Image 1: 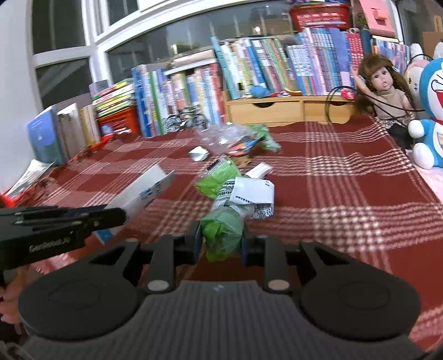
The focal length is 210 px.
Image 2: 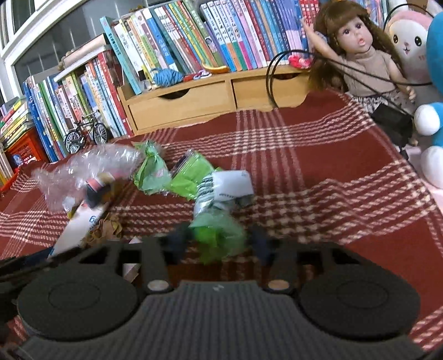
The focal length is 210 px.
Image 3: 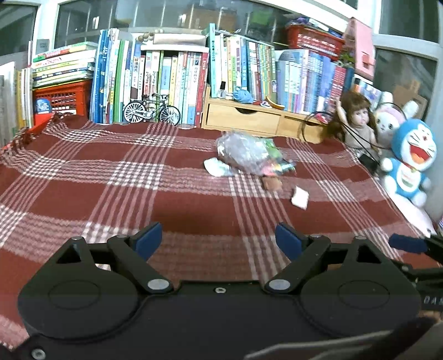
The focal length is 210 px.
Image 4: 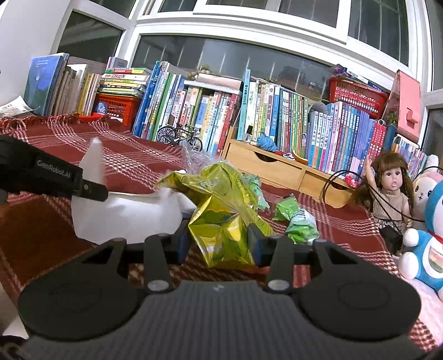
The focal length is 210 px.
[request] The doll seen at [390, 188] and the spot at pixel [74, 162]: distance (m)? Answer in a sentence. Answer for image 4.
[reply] Between the doll seen at [390, 188] and the spot at pixel [74, 162], the distance is 0.726 metres.
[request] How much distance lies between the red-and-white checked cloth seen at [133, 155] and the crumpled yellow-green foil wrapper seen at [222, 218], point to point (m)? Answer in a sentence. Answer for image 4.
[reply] The direct distance between the red-and-white checked cloth seen at [133, 155] and the crumpled yellow-green foil wrapper seen at [222, 218] works out to 0.402 metres.
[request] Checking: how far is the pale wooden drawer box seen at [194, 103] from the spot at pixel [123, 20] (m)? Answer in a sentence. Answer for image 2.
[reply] The spot at pixel [123, 20] lies at a distance from the pale wooden drawer box seen at [194, 103] of about 0.307 metres.
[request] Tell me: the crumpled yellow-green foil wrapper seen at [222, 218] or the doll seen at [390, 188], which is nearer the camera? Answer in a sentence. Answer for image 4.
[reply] Checking the crumpled yellow-green foil wrapper seen at [222, 218] against the doll seen at [390, 188], the one with less depth is the crumpled yellow-green foil wrapper.
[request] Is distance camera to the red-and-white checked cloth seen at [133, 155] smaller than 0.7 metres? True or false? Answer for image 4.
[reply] True
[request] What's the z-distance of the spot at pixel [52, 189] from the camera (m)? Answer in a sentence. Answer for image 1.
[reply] The distance from the camera to the spot at pixel [52, 189] comes out to 0.439 metres.
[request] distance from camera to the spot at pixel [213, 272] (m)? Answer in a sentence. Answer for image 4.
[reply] The spot at pixel [213, 272] lies at roughly 0.190 metres from the camera.
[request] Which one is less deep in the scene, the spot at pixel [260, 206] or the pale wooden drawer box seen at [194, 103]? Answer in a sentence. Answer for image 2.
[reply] Of the spot at pixel [260, 206] and the pale wooden drawer box seen at [194, 103], the one in front from the camera's view is the spot at pixel [260, 206].
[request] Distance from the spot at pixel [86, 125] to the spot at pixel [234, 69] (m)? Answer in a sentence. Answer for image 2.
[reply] The segment joining the spot at pixel [234, 69] and the spot at pixel [86, 125] has a length of 0.434 metres.
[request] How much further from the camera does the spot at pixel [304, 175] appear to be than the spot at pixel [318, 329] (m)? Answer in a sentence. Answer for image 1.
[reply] Along the depth axis, the spot at pixel [304, 175] lies beyond the spot at pixel [318, 329] by 0.289 metres.
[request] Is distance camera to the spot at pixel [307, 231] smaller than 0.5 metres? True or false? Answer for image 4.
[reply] True
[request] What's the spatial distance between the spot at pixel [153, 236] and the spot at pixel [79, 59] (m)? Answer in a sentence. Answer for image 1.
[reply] The distance of the spot at pixel [153, 236] from the spot at pixel [79, 59] is about 1.147 metres.
